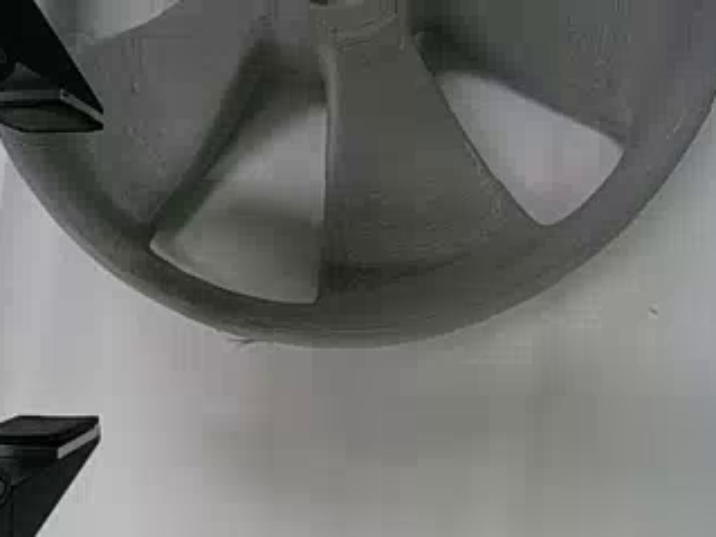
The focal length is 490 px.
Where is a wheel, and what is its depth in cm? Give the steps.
Location: (443, 250)
Edges: (21, 173), (669, 173)
Apparent size = 669 − 21 = 648 px
Actual size ≈ 23.5 cm
Depth = focal length × actual size / apparent size = 490 × 23.5 / 648 = 17.8 cm
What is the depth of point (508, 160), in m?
0.21
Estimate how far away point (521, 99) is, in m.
0.21
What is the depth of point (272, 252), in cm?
21.8
